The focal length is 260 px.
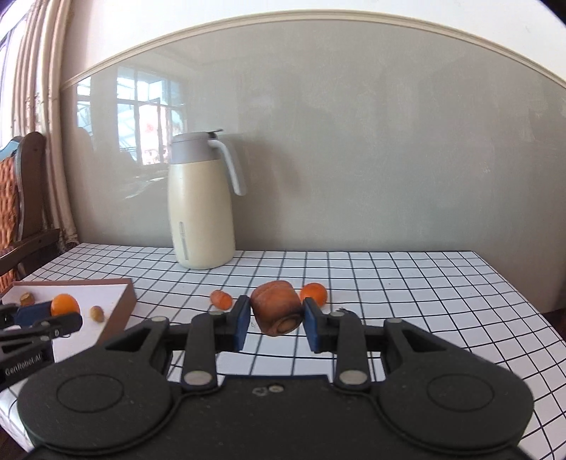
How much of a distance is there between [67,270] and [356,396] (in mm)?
738

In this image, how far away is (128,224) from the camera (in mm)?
702

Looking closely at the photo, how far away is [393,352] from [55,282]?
564mm

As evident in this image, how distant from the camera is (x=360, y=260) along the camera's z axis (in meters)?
0.553

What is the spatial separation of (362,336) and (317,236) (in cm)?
55.4

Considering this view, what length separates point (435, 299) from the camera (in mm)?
387

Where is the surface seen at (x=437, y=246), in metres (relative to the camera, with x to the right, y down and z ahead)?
(0.409, 0.014, 0.585)

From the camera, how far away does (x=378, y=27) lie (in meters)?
0.430

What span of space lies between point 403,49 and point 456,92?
16.5cm

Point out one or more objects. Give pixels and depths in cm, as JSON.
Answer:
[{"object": "tray", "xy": [121, 283], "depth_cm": 40.6}, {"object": "checked tablecloth", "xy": [425, 301], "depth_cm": 38.9}]

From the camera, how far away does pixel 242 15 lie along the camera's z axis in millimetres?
464

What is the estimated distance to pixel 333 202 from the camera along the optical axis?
0.594 metres

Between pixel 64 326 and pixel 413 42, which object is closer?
pixel 64 326

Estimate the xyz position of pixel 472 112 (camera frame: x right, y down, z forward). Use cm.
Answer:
(48.1, -31.4, 45.7)

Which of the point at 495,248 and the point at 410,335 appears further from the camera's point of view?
the point at 495,248

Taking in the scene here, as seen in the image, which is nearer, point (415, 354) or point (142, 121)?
point (415, 354)

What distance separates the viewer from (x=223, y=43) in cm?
49.7

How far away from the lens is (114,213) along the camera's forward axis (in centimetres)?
69.9
